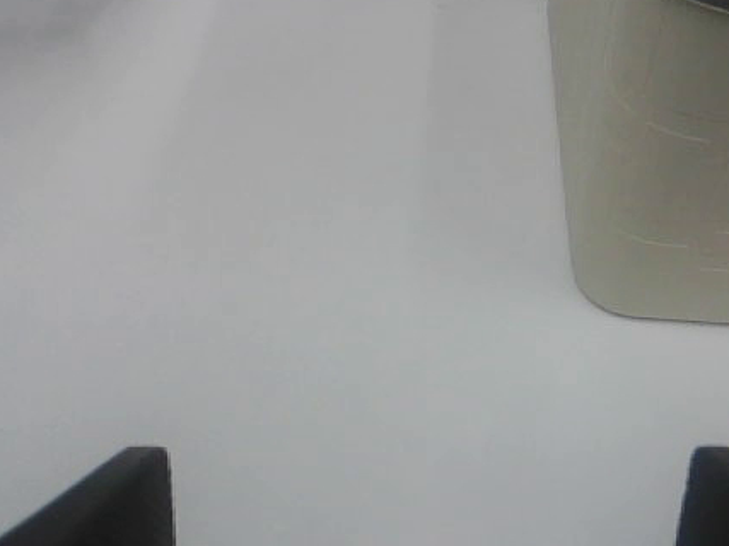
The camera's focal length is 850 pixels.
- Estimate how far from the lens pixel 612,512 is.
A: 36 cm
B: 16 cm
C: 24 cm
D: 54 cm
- A: 36 cm
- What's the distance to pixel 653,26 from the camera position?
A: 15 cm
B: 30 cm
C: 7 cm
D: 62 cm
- B: 30 cm
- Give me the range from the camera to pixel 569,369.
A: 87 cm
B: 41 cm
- B: 41 cm
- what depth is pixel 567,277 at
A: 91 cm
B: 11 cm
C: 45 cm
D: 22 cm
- C: 45 cm
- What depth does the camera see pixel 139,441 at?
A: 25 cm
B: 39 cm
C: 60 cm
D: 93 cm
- B: 39 cm
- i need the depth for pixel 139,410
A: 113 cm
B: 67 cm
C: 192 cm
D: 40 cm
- D: 40 cm
